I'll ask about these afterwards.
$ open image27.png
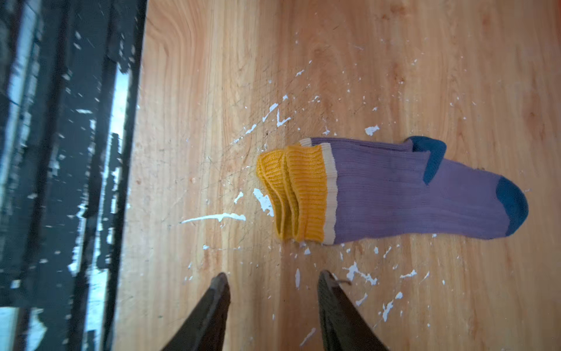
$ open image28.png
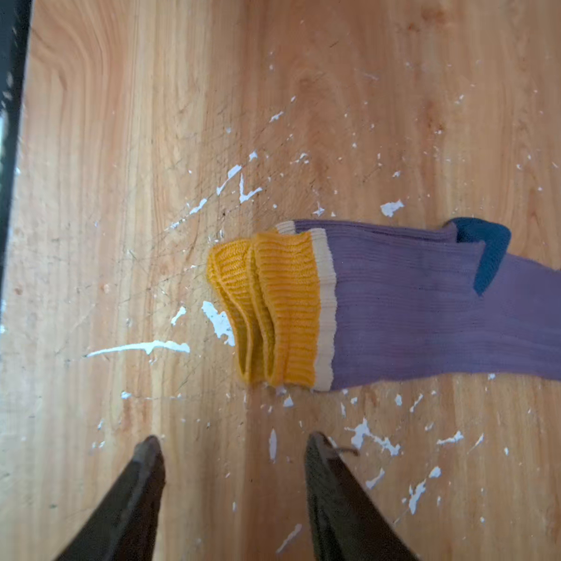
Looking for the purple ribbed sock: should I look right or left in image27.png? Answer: Right.
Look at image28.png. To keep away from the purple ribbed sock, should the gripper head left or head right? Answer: Left.
